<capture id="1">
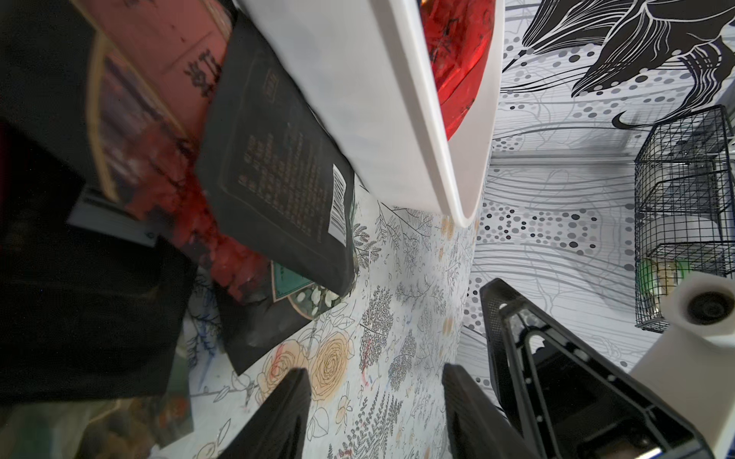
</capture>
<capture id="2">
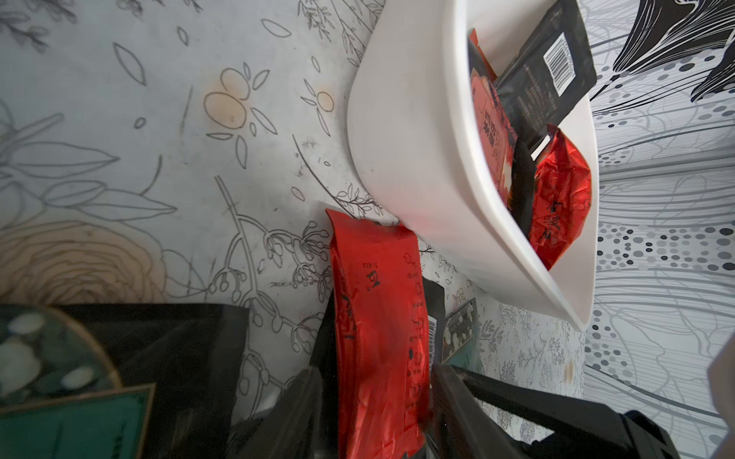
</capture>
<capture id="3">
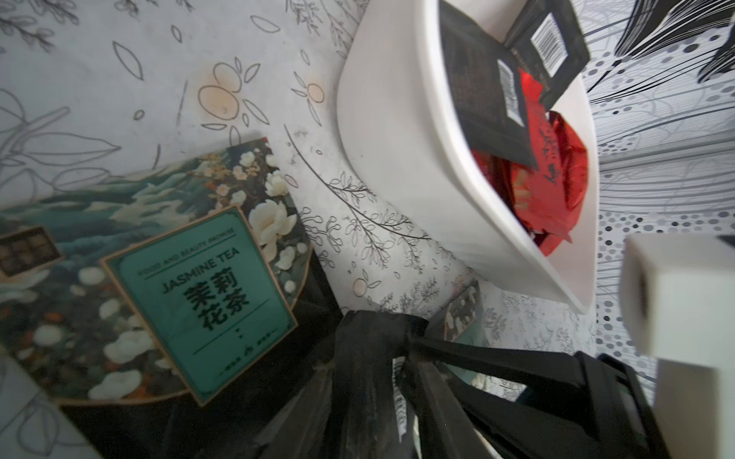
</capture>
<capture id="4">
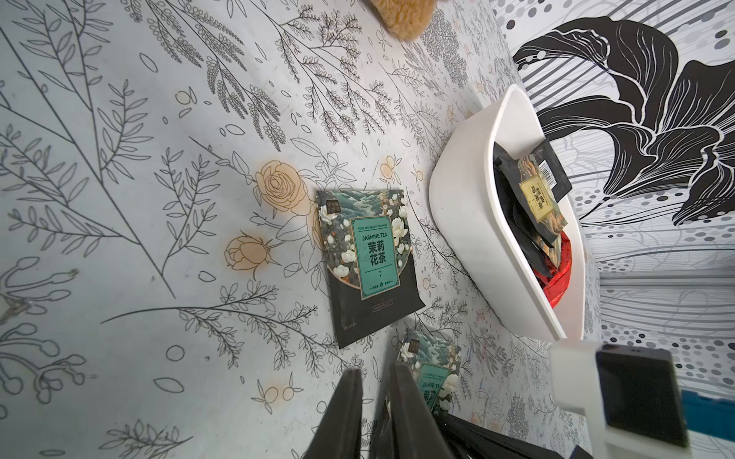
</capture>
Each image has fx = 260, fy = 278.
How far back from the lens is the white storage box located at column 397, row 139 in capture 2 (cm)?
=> 8.9cm
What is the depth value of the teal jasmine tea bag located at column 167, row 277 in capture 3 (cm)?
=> 7.7cm
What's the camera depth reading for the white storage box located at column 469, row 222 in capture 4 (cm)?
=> 20.4cm
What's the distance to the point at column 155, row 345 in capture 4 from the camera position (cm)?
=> 10.3cm
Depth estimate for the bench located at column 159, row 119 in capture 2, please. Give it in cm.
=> 7.5cm
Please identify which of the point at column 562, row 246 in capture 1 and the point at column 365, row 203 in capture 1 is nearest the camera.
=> the point at column 365, row 203 in capture 1
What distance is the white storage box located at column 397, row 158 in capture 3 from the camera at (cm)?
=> 9.9cm
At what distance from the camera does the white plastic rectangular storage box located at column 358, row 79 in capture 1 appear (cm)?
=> 8.9cm
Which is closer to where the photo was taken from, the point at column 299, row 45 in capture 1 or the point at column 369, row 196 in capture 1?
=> the point at column 299, row 45 in capture 1
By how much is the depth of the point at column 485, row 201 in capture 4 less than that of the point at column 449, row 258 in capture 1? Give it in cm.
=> 23.0cm
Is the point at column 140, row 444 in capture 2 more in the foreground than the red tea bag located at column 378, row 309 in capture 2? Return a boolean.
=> true
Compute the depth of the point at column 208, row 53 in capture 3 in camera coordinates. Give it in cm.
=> 9.1cm
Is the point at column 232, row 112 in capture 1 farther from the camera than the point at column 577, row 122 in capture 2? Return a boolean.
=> false
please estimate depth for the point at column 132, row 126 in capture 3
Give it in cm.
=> 7.7cm
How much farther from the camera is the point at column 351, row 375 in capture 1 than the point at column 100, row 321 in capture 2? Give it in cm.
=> 12.6cm
